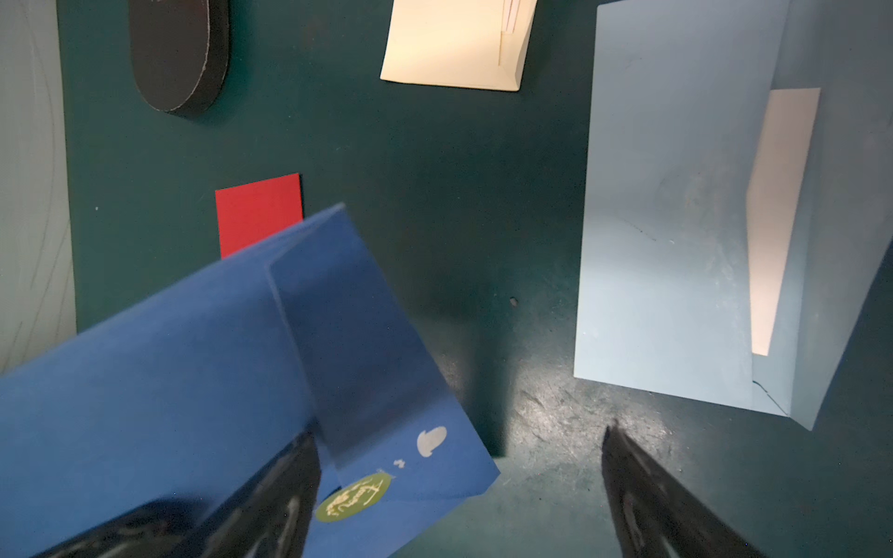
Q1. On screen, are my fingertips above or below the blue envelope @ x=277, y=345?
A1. Below.

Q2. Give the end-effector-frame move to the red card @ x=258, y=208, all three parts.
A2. Left: 7.3 in / up: 0.3 in / forward: 8.9 in.

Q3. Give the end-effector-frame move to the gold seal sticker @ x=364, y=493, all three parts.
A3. Left: 1.5 in / down: 1.8 in / forward: 0.6 in.

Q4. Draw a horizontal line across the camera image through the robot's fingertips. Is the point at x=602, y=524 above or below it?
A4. Below.

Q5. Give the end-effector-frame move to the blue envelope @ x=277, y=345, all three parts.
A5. Left: 1.8 in / up: 1.4 in / forward: 0.1 in.

